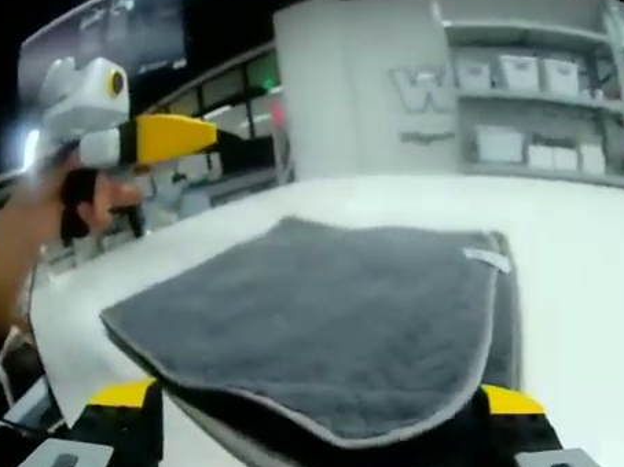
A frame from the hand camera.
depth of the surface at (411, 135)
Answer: 251.4 centimetres
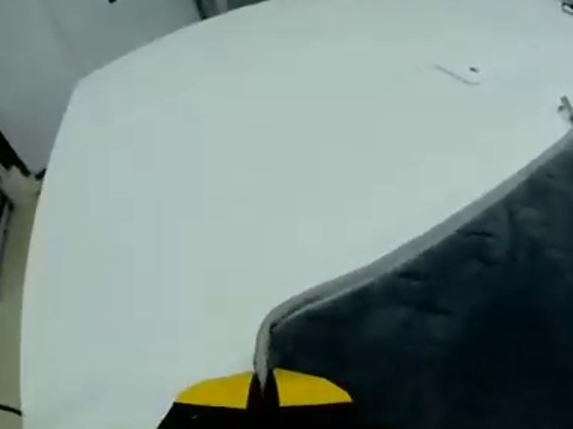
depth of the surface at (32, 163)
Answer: 178.3 centimetres
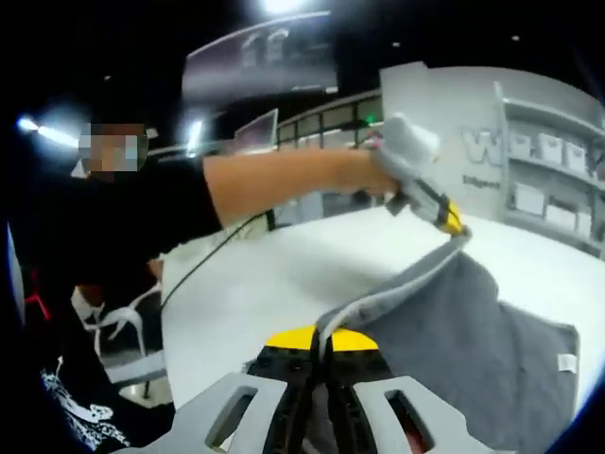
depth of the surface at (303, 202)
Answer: 239.5 centimetres
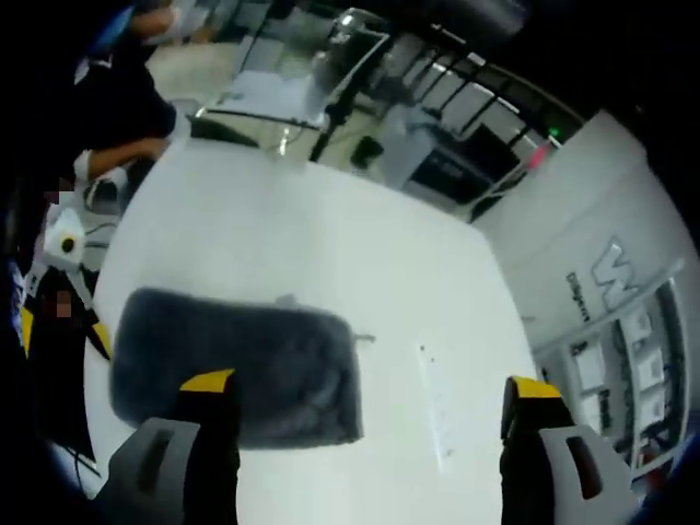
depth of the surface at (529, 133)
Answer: 227.1 centimetres
